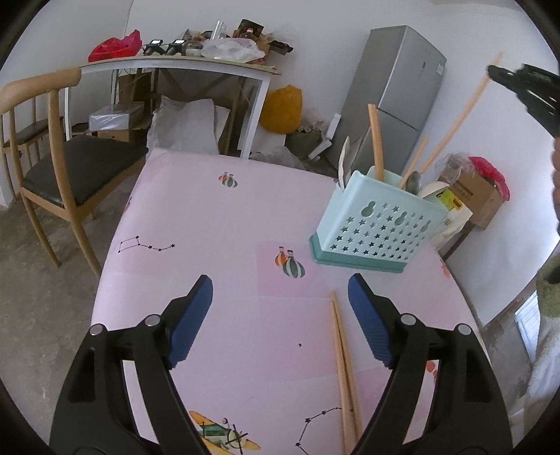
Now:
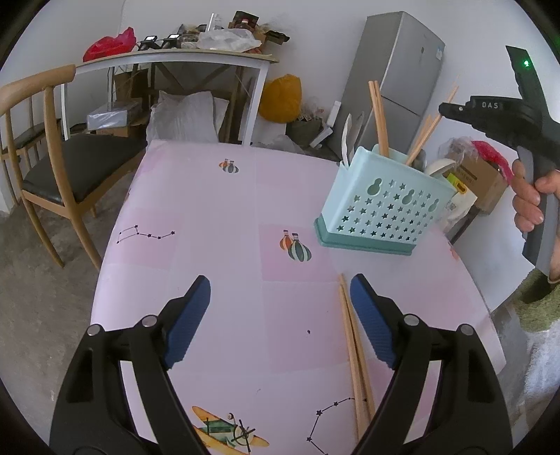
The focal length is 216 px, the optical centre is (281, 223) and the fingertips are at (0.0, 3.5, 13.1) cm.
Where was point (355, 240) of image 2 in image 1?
[347, 258]
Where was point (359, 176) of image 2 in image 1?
[354, 198]
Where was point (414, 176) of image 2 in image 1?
[407, 199]
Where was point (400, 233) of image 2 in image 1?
[392, 252]
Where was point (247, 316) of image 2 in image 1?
[242, 328]
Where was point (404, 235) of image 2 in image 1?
[396, 254]
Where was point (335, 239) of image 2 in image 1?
[328, 257]
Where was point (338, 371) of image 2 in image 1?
[326, 383]
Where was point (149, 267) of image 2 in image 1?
[150, 277]
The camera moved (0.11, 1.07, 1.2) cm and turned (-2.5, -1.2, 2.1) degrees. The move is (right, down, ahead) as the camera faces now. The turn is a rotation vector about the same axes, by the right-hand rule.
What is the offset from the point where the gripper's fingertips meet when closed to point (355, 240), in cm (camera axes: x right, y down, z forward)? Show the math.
Match in image 1: (347, 258)
Lens distortion: small
With the camera's turn undone = (347, 258) rotated by (2.5, 1.2, -2.1) degrees = (353, 246)
Parallax in y = 246 - 240 = 6 px, too small to triangulate
Depth ≈ 30.2 cm
Right of the camera ≈ 10.8 cm
Down from the camera ≈ 2.5 cm
Offset = (right, down, depth) - fingertips = (10.8, 2.5, 30.2) - (0.0, 3.5, 13.1) = (10.8, -1.0, 17.1) cm
If I closed now, would that point be between the fingertips? no
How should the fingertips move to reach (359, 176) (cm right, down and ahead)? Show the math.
Match in image 1: (354, 198)
Lens distortion: small
With the camera's turn undone = (354, 198) rotated by (2.5, 1.2, -2.1) degrees = (358, 185)
Parallax in y = 185 - 176 = 9 px, too small to triangulate
Depth ≈ 23.3 cm
Right of the camera ≈ 9.0 cm
Down from the camera ≈ -5.4 cm
Offset = (right, down, depth) - fingertips = (9.0, -5.4, 23.3) - (0.0, 3.5, 13.1) = (9.0, -8.9, 10.2) cm
If I closed now, would that point be between the fingertips? no
